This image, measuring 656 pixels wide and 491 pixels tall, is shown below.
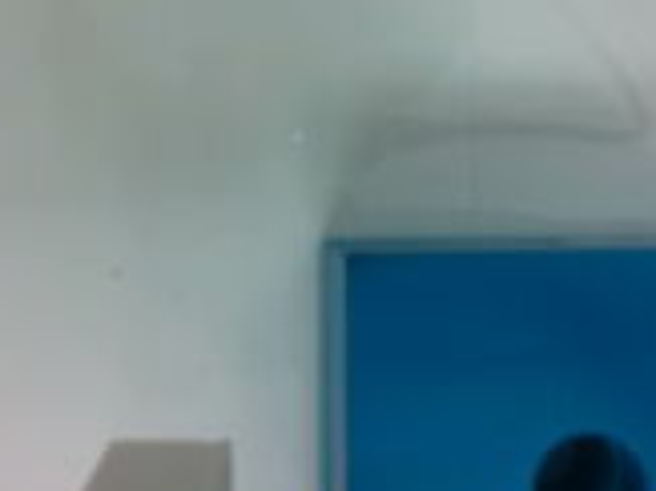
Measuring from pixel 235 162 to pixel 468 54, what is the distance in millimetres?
42

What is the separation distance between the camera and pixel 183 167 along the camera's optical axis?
197 millimetres

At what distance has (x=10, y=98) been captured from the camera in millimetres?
193

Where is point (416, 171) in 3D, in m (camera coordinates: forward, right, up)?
(0.202, 0.015, 0.012)

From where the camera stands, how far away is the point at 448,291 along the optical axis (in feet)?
0.576

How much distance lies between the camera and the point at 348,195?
0.660 feet

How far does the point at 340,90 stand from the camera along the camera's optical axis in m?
0.199

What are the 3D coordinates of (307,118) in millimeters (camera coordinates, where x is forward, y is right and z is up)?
(199, -3, 21)

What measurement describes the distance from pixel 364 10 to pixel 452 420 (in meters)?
0.067

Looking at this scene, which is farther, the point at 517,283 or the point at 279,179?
the point at 279,179

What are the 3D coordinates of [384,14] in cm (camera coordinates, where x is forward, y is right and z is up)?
(19.9, 0.9, 3.8)

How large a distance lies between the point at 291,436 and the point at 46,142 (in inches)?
2.44

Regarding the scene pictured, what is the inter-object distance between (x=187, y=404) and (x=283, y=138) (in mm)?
46

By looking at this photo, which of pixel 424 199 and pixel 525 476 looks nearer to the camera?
pixel 525 476

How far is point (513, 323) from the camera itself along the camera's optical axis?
177mm

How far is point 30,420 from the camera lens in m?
0.198

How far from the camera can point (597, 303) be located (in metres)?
0.178

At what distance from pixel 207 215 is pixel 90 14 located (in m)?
0.037

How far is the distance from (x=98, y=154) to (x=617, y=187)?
0.281 feet

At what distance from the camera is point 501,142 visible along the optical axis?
20.4 cm
